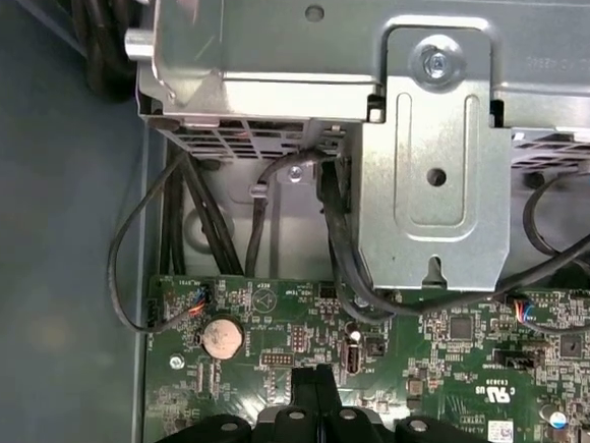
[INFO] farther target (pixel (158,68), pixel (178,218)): pixel (178,218)
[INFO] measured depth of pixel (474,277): 128 mm
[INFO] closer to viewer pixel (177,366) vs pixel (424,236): pixel (424,236)
